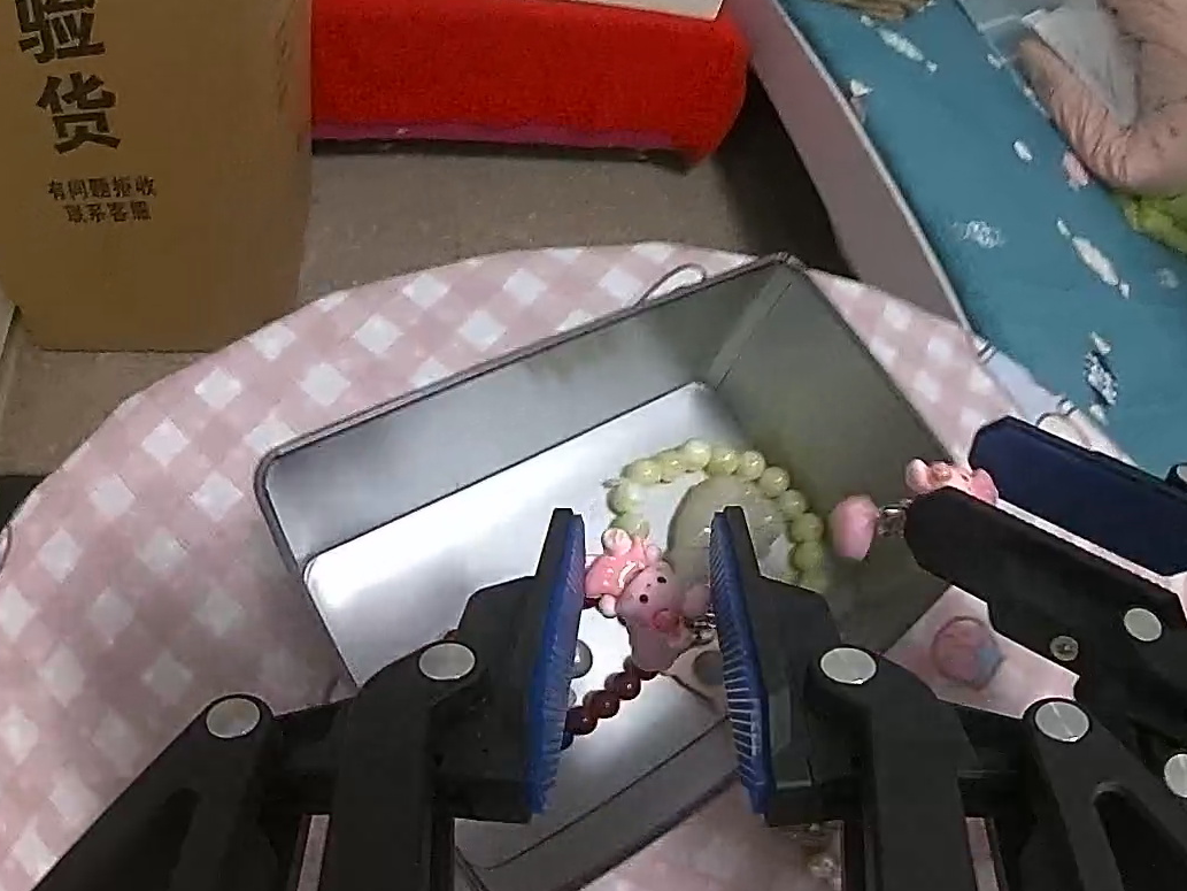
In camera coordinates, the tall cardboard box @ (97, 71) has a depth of 507 millimeters.
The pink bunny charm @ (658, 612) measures 16 millimeters across.
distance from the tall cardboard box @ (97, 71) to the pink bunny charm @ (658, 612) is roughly 750 millimeters
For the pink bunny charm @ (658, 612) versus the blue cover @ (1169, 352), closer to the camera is the pink bunny charm.
